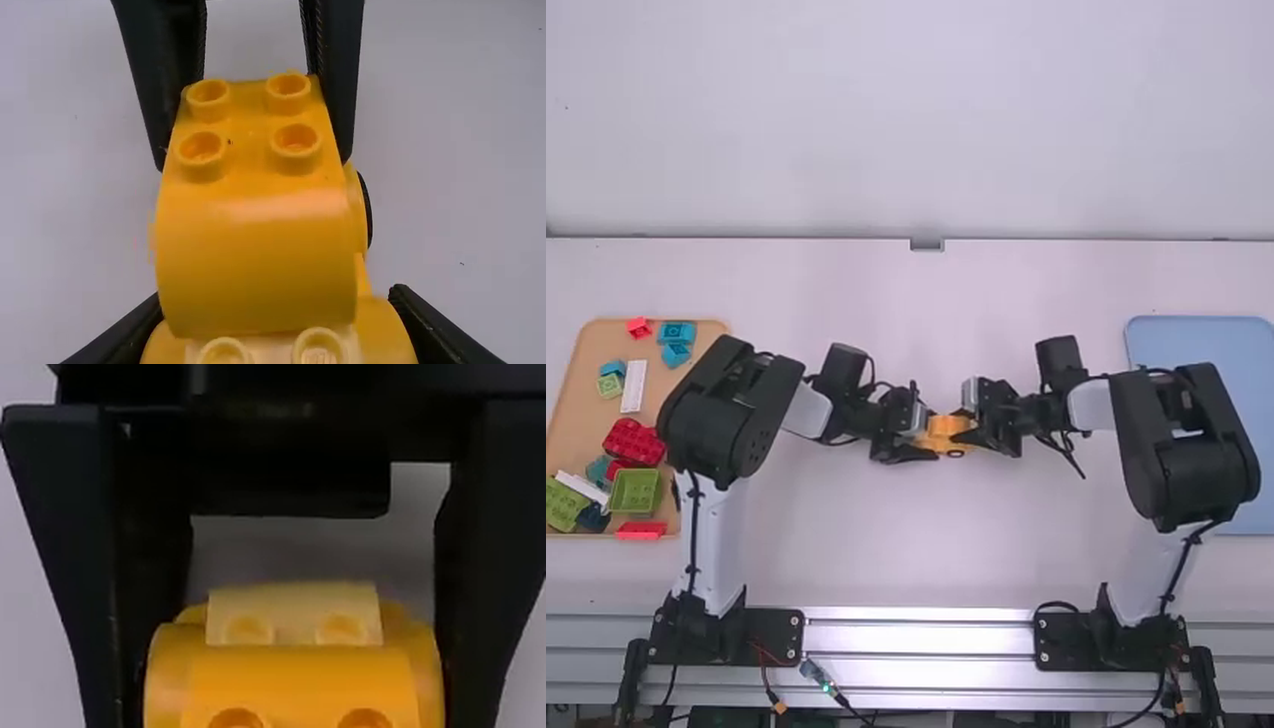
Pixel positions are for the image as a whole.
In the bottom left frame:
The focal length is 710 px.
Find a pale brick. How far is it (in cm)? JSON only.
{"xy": [293, 610], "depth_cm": 11.7}
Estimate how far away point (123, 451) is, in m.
0.127
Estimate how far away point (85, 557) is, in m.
0.126
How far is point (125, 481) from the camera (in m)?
0.129
